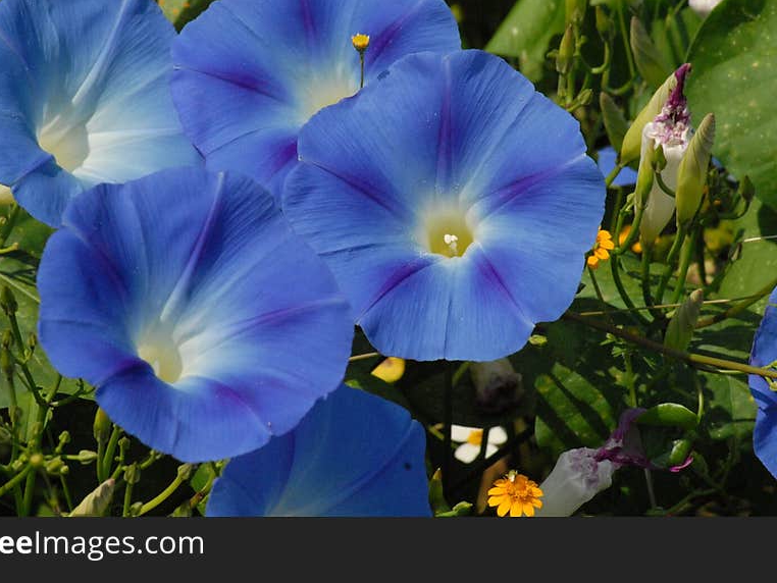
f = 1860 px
Operator: Would you say the point at (198, 53) lies more than 40 inches from where the camera is?
Robot: no
Operator: How far is the point at (198, 53) located from the blue morning glory flower at (449, 206)? Tell me briefly.
Robot: Roughly 3.5 inches.
Operator: Along the viewing direction, how far away is the point at (260, 63)? Tell me briefly.
Robot: 21.7 inches from the camera.
Operator: is the camera less than 43 inches away from the point at (352, 141)
Robot: yes
Operator: Distance from the point at (260, 63) to the point at (146, 90)? Tell me briefly.
Robot: About 1.5 inches, straight-line.
Operator: depth of the blue morning glory flower at (449, 206)
Tell me briefly.
Robot: Estimated at 20.8 inches.
Operator: How far does the camera sit from the point at (146, 90)? Tell me briefly.
Robot: It's about 22.2 inches away.
